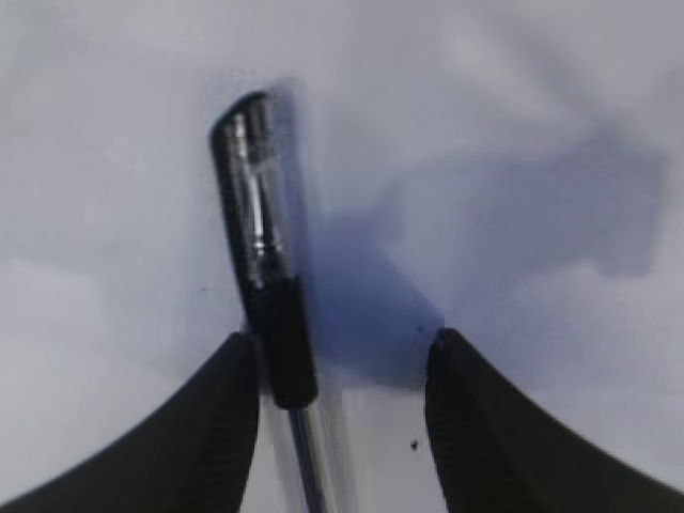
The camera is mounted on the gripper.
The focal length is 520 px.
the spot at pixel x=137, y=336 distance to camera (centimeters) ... 12.9
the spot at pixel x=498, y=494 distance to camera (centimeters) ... 7.3
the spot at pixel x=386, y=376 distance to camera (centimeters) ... 13.0
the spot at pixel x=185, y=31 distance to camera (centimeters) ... 10.3
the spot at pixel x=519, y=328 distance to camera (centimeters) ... 12.4
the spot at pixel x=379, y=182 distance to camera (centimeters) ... 11.2
